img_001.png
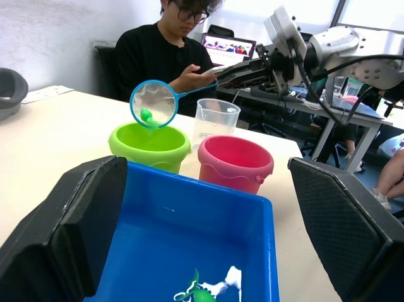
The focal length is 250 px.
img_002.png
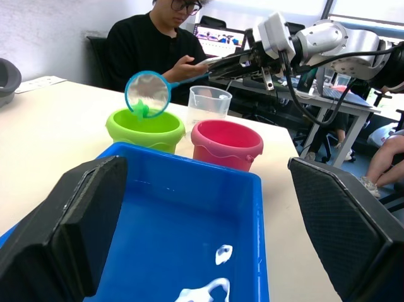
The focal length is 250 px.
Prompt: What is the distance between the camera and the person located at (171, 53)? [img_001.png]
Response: Roughly 99.4 cm from the viewpoint.

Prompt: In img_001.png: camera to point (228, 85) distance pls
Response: Roughly 39.4 cm from the viewpoint.

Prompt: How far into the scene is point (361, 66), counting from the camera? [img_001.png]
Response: The depth is 33.4 cm.

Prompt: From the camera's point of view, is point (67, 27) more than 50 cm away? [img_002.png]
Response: yes

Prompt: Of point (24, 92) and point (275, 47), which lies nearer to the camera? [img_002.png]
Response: Should be point (275, 47).

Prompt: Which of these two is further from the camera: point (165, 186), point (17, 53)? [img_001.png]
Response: Probably point (17, 53).

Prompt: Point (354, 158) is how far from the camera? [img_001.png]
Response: The depth is 124.9 cm.

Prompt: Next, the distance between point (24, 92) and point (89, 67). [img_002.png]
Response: It's about 36.8 cm.

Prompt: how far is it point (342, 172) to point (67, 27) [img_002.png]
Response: About 99.0 cm.

